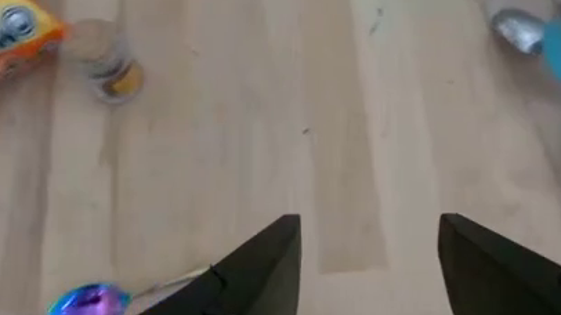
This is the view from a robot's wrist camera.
Prompt: Would the point at (394, 260) be farther from the viewpoint than the point at (481, 242)?
a. Yes b. No
Response: a.

Prompt: How far off is the point at (61, 241) from whoever took this picture?
a. 0.32m b. 0.69m c. 0.15m
Response: a.

Prompt: Can you tell how far the point at (299, 314) is from the camera?
a. 0.30m b. 0.18m c. 0.50m d. 0.83m
Response: a.

Prompt: What's the camera's distance to the point at (353, 159)?
a. 0.15m b. 0.07m c. 0.33m d. 0.73m
Response: c.

Prompt: How distant is the point at (20, 162) from the point at (353, 159)?
a. 0.35m b. 0.50m c. 0.24m d. 0.72m
Response: c.

Prompt: Quick check: how far is the point at (481, 242) from the point at (299, 314)?
a. 0.12m b. 0.24m
Response: b.

Prompt: What depth does the camera see the point at (20, 162) at?
a. 0.22m b. 0.33m c. 0.78m d. 0.51m
Response: b.

Prompt: How far away from the viewer does the point at (373, 195) sit?
a. 0.59m b. 0.33m
Response: b.

